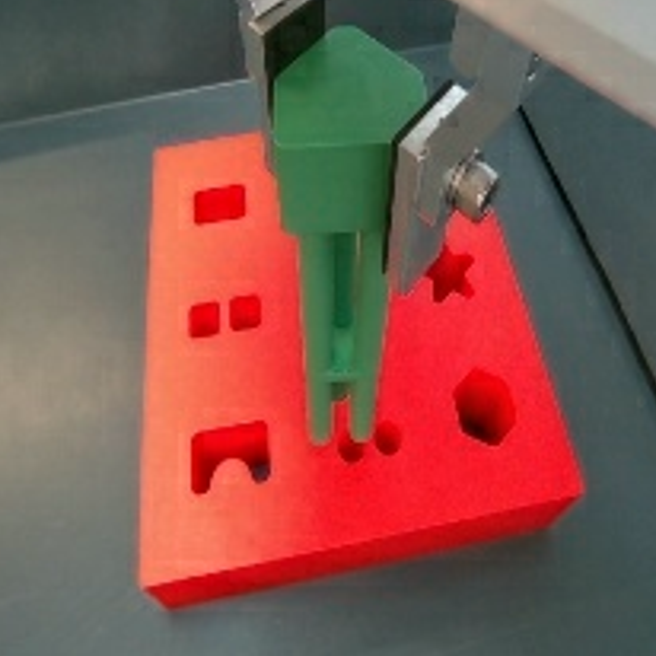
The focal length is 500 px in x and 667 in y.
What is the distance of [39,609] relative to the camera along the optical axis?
0.925ft

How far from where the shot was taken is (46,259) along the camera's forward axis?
1.246 feet

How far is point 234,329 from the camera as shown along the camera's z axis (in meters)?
0.31

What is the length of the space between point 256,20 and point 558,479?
229 millimetres

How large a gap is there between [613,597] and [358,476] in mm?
160

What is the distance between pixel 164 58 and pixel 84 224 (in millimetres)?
136

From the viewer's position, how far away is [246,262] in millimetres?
317

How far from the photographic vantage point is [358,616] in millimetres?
283

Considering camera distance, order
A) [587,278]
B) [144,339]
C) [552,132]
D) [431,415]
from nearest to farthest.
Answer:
[431,415] → [144,339] → [587,278] → [552,132]

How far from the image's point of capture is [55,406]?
33.2cm

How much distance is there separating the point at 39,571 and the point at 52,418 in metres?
0.07

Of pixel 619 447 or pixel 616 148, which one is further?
pixel 616 148

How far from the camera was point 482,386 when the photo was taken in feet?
0.97

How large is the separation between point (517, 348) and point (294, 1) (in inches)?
8.48

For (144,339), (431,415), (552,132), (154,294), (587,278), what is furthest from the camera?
(552,132)

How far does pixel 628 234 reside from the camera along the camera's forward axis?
0.36m

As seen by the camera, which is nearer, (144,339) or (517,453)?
(517,453)

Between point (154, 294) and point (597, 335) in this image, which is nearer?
point (154, 294)

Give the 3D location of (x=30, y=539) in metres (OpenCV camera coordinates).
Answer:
(-0.179, 0.095, 0.297)

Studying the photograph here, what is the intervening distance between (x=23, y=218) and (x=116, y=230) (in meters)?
0.08

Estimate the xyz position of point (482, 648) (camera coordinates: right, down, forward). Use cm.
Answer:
(8.5, 13.2, 27.7)

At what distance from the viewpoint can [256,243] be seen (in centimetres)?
32.3

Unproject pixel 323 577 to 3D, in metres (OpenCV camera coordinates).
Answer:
(-0.003, 0.108, 0.290)
